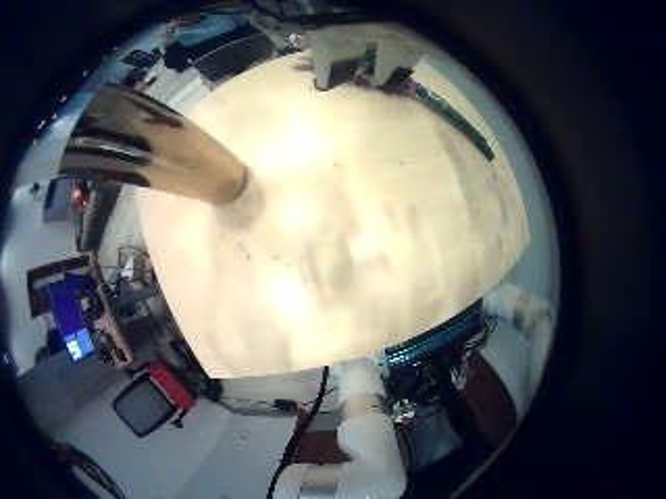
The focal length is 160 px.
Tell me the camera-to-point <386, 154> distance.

around 18.2 centimeters

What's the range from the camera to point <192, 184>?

around 17.6 centimeters

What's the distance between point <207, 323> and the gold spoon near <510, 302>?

not in view

